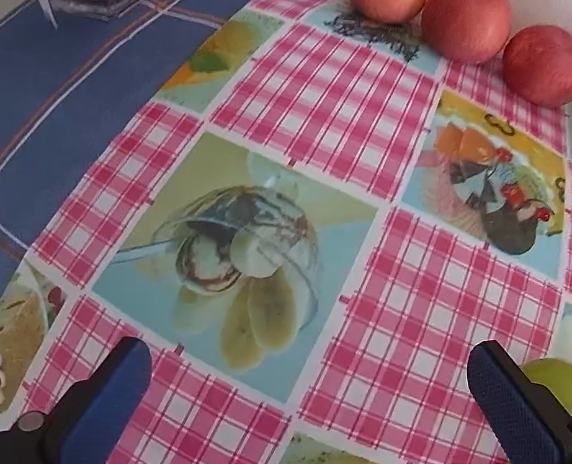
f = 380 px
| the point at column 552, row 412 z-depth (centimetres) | 6 |
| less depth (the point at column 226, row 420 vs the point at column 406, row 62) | point at column 226, row 420 |
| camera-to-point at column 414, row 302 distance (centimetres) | 19 |
